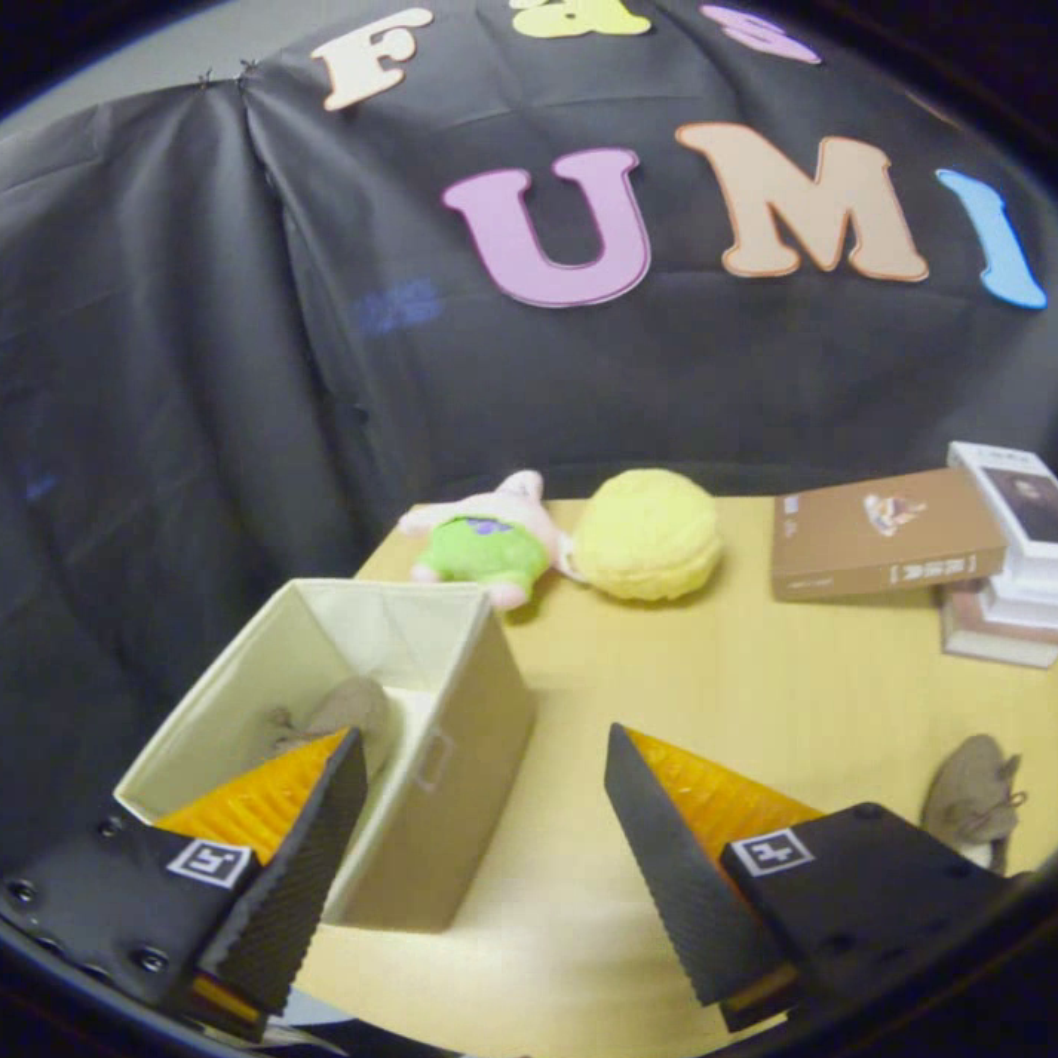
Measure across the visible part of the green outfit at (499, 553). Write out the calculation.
Actual size ≈ 12.9 cm
Endpoints: (430, 543), (547, 561)
Size in pixels = √((547 − 430)² + (561 − 543)²) = 118 px
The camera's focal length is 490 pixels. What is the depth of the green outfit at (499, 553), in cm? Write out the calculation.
Depth = focal length × actual size / size in pixels = 490 × 12.9 / 118 = 53.6 cm
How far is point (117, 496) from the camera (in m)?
0.584
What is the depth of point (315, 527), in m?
0.865
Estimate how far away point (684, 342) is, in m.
0.612
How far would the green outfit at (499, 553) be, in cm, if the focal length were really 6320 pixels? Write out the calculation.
Depth = focal length × actual size / size in pixels = 6320 × 12.9 / 118 = 690.9 cm
